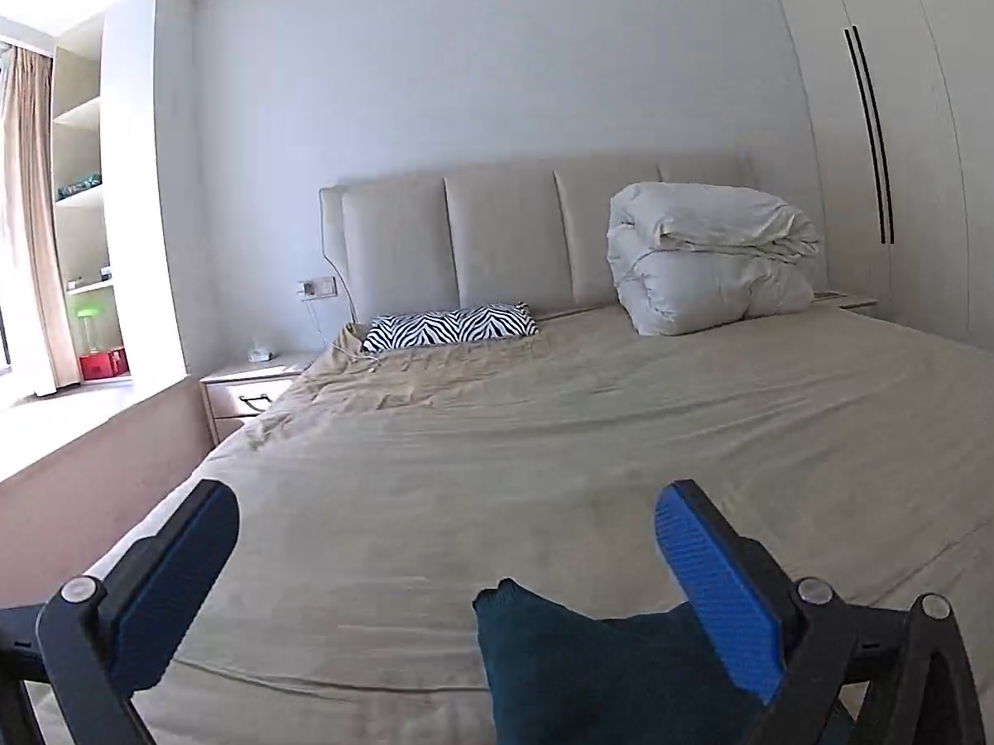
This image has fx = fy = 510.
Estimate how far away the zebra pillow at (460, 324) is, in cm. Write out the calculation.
Actual size: about 61.0 cm
Edges: (367, 335), (531, 317)
Size in the image = sqrt((531 - 367)^2 + (335 - 317)^2) = 165 px
Distance from the camera = focal length * actual size / size in the image = 510 * 61.0 / 165 = 188.5 cm
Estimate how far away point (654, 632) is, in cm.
32.4
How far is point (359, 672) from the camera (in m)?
0.349
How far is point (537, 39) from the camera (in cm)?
204.5
